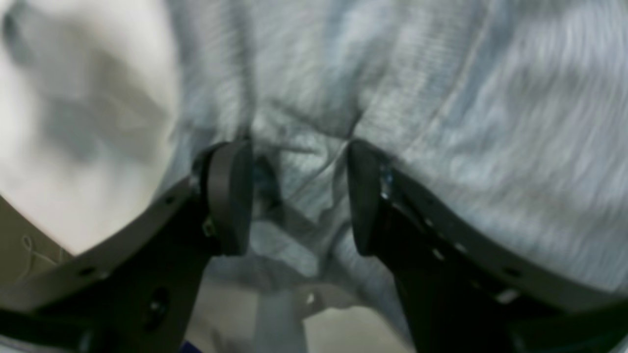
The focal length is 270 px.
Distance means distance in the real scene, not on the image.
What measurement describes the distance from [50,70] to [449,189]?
0.185 m

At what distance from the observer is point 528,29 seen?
10.1cm

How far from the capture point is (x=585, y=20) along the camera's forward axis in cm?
9.8

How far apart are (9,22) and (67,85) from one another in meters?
0.036

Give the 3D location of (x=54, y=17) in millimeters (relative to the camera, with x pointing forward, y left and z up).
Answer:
(117, 116, 71)

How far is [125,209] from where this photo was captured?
13.6cm

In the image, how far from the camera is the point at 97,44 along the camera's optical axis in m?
0.119

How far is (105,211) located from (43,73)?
0.228 feet

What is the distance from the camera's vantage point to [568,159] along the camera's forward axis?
0.103 meters

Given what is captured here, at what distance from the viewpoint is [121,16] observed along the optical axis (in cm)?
11.5

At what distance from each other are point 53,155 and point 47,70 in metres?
0.040

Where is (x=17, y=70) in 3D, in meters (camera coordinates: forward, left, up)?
(0.122, 0.138, 0.050)

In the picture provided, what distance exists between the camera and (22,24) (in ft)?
0.386

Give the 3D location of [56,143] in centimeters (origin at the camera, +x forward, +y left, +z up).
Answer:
(13.0, 12.6, 1.6)

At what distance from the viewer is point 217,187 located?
0.269 ft

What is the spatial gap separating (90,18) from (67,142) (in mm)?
59

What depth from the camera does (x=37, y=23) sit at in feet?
0.386
